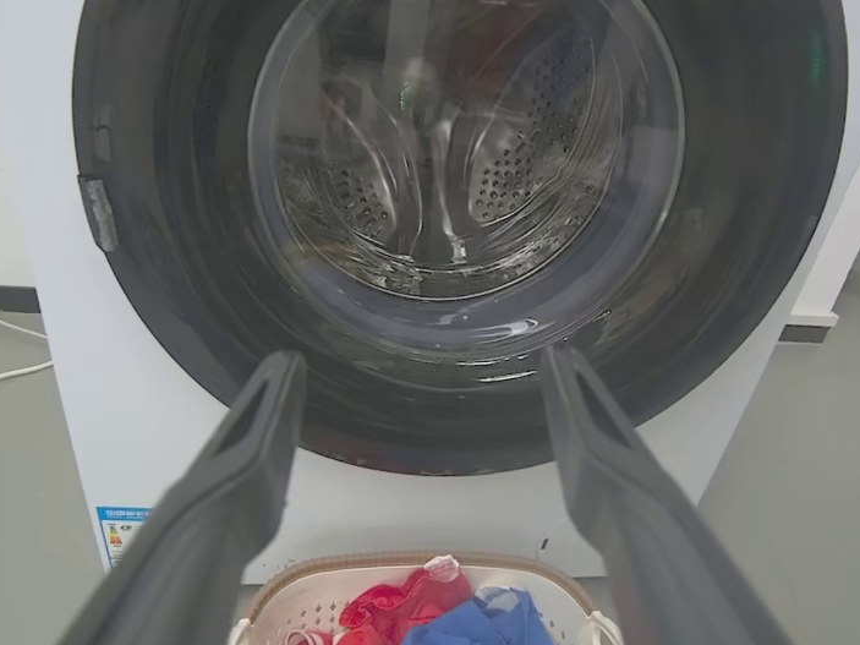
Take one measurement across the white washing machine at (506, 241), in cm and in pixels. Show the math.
True size ≈ 56.0 cm
Edge pixels: (28, 241), (810, 241)
Size in the image = 810 - 28 = 782 px
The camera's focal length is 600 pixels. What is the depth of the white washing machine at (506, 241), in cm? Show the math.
Depth = focal length · true size / size in the image = 600 · 56.0 / 782 = 43.0 cm
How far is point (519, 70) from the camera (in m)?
0.427
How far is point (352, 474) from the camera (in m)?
0.562
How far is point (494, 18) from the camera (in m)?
0.397
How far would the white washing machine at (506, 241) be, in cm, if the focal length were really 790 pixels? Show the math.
Depth = focal length · true size / size in the image = 790 · 56.0 / 782 = 56.6 cm
